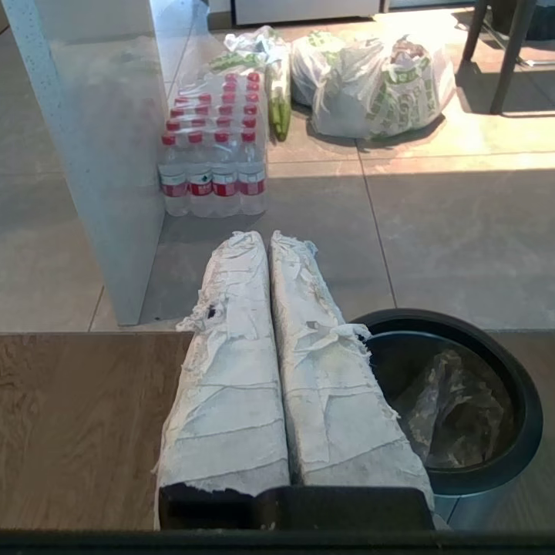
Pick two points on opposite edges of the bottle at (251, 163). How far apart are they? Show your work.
Physical size ~ 20.3 cm
Edges: (251, 131), (251, 214)
Size in pixels = 214 - 131 = 83 px
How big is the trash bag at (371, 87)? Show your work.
Physical size ~ 39.0 cm
Edges: (316, 92), (454, 82)
Size in pixels = sqrt((454 - 316)**2 + (92 - 82)**2) = 138 px
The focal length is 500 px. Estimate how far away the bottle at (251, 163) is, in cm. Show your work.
Distance from the camera = focal length * physical size / size in pixels = 500 * 20.3 / 83 = 122.3 cm
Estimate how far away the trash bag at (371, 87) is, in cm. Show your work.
Distance from the camera = focal length * physical size / size in pixels = 500 * 39.0 / 138 = 141.3 cm
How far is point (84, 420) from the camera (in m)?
0.873
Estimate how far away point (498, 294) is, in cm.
100.5
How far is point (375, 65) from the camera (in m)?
1.351
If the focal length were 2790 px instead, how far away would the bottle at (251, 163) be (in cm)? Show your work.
Distance from the camera = focal length * physical size / size in pixels = 2790 * 20.3 / 83 = 682.4 cm
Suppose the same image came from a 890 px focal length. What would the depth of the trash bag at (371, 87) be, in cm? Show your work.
Distance from the camera = focal length * physical size / size in pixels = 890 * 39.0 / 138 = 251.5 cm
